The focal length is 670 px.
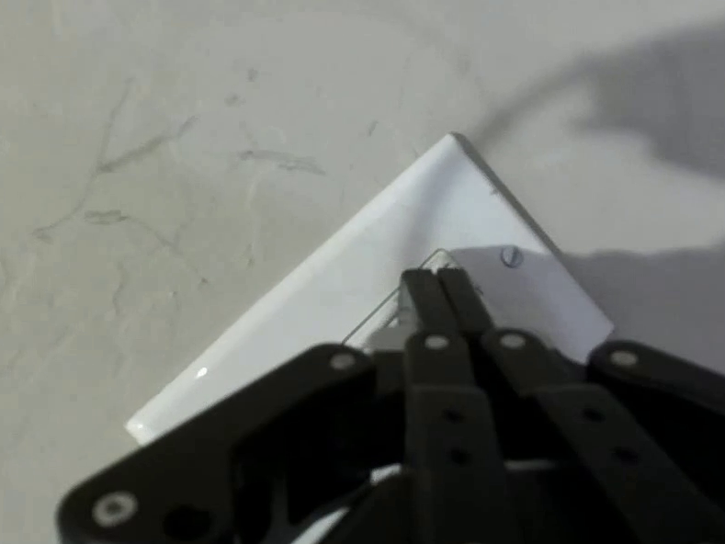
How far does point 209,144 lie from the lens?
18.9 cm

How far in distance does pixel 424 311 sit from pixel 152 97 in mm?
98

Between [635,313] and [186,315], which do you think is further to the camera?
[635,313]

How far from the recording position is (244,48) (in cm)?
19.3

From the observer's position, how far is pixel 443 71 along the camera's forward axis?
0.212 metres

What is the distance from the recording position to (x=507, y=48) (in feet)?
0.721

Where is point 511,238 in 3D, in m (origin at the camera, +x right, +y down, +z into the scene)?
(0.045, -0.010, 0.209)

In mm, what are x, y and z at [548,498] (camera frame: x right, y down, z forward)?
(25, 30, 93)

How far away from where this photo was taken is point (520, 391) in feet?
0.382

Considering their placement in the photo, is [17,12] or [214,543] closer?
[214,543]

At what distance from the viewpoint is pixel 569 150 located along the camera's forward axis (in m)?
0.225

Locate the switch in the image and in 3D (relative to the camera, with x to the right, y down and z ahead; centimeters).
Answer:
(364, 277), at (0.0, 0.1, 19.8)

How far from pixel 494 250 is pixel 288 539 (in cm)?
12.0

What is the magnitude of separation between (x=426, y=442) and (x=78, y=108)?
137 millimetres

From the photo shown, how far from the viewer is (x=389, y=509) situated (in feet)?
0.295

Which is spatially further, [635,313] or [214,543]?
[635,313]

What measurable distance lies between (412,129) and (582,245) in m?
0.068

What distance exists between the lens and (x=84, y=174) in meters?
0.177
